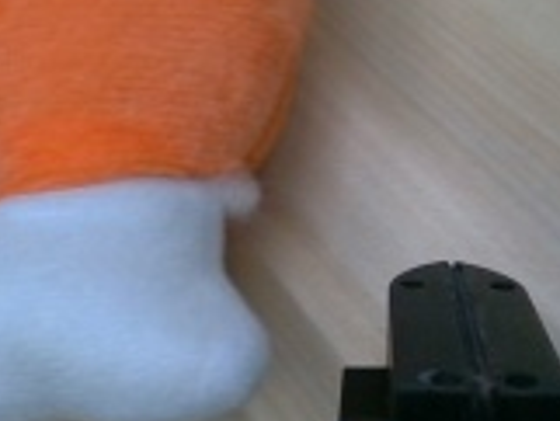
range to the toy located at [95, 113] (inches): 4.4
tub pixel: Not in the image.
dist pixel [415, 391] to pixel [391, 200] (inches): 2.6
